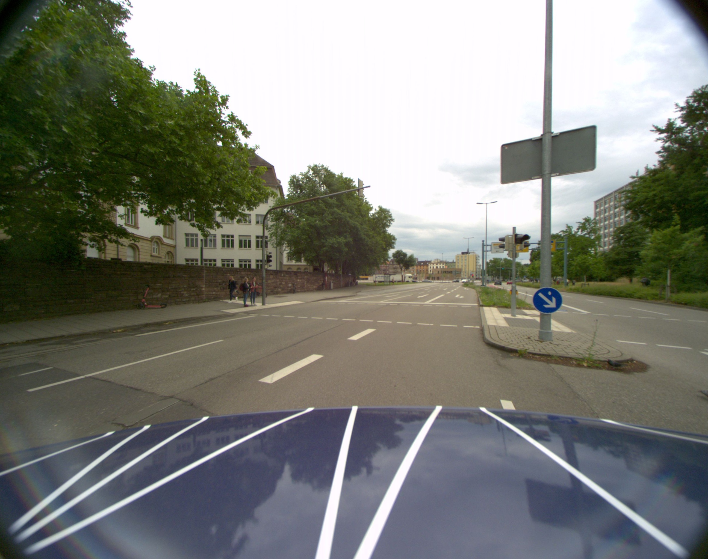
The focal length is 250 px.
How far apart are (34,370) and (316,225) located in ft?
80.6

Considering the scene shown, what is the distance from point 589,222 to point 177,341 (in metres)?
78.1

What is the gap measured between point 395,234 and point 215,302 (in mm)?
32503

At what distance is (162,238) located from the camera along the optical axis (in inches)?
1189

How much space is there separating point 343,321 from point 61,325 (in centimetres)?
1002

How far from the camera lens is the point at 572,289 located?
3133 centimetres

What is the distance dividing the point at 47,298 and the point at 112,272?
7.18ft

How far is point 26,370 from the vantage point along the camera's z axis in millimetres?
4920

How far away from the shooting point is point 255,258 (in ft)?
118

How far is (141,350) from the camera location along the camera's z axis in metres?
6.18

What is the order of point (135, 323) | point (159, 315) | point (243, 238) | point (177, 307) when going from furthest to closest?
point (243, 238) > point (177, 307) > point (159, 315) > point (135, 323)

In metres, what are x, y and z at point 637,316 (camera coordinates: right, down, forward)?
(12.63, 1.54, 11.12)

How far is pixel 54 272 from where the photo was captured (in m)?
9.38

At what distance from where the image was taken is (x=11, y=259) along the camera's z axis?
8.40 m

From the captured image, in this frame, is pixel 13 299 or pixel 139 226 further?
pixel 139 226

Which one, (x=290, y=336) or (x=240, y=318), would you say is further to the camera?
(x=240, y=318)

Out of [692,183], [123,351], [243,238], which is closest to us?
[123,351]

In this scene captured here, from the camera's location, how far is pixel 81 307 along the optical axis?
10.1 metres

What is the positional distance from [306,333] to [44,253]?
9.98 m

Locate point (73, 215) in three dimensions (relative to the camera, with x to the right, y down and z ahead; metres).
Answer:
(-15.45, -3.67, 13.60)

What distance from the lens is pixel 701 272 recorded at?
72.3 feet

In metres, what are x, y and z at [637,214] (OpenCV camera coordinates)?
(27.97, -6.76, 24.69)

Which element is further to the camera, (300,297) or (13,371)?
(300,297)
